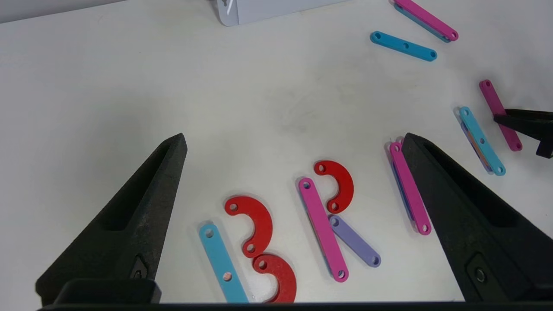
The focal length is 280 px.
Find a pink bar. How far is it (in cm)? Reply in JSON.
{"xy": [306, 185], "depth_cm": 34.8}
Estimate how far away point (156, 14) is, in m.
0.36
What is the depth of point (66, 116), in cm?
30.4
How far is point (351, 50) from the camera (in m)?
0.42
